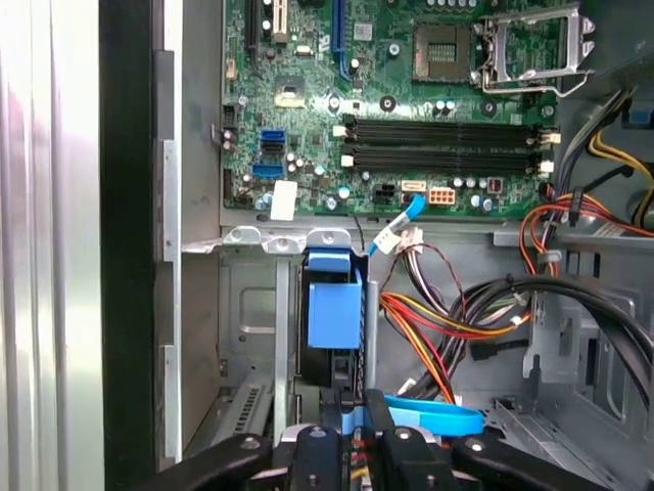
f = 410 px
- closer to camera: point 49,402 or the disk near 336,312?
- The disk near 336,312 sits closer.
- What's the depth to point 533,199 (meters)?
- Maybe 0.304 m.
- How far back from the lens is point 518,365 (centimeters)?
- 32.7 cm, roughly.
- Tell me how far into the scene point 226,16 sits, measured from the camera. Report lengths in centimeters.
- The depth is 29.3 cm.
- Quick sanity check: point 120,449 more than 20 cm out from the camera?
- no
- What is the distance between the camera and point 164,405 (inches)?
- That's 6.1 in.
